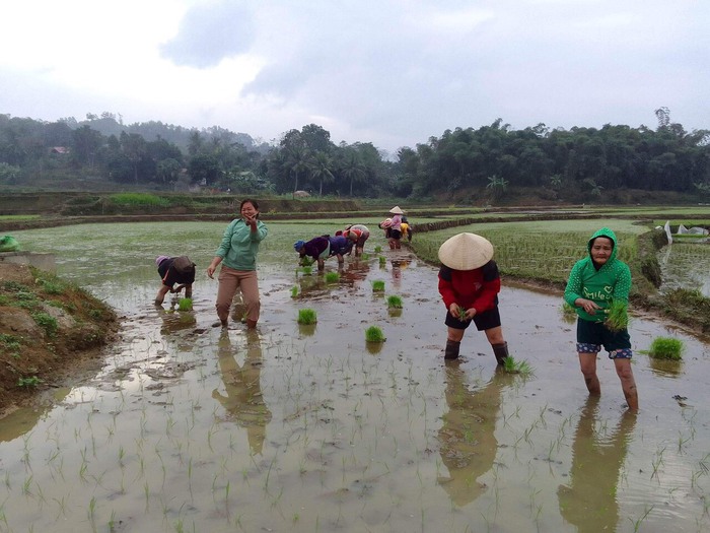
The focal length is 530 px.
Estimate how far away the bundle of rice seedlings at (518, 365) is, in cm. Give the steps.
Edges: (503, 362), (531, 371)
Physical size ≈ 25.8 cm
Apparent size = √((531 - 503)² + (371 - 362)²) = 29 px
Distance from the camera = focal length × physical size / apparent size = 530 × 25.8 / 29 = 471.5 cm
